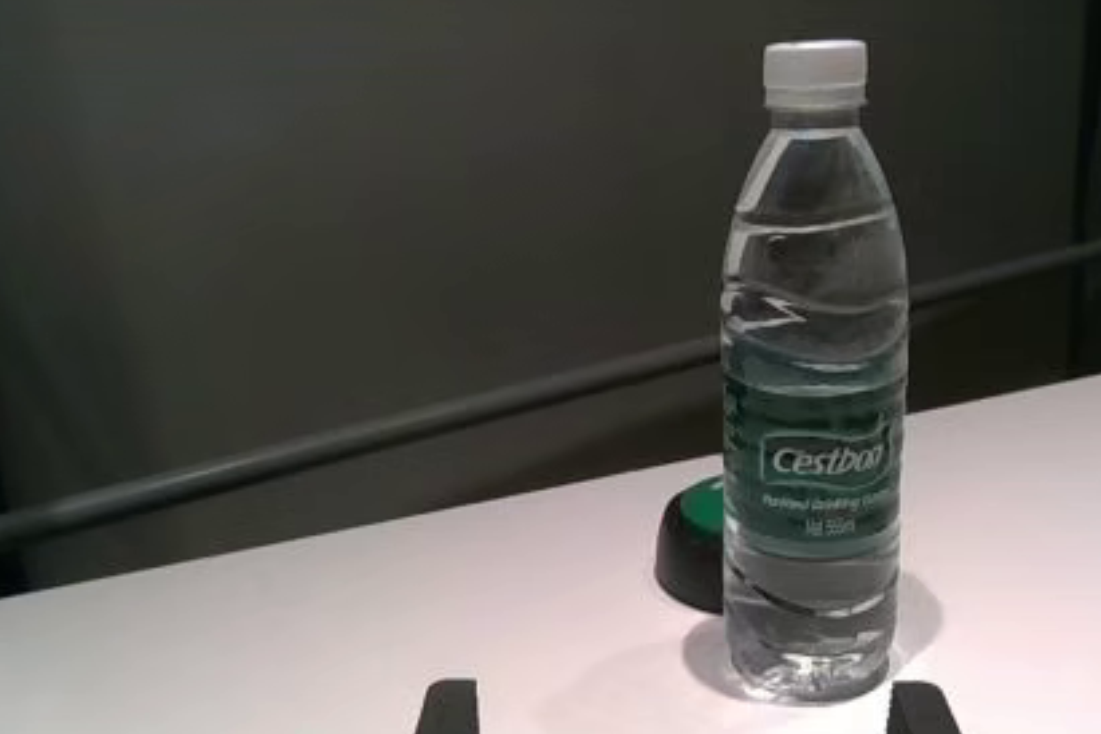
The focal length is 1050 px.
Compute the real length of the bottle at pixel (813,389). Measure in m. about 0.225 m
Does the bottle at pixel (813,389) surpass 0.1 m in width? no
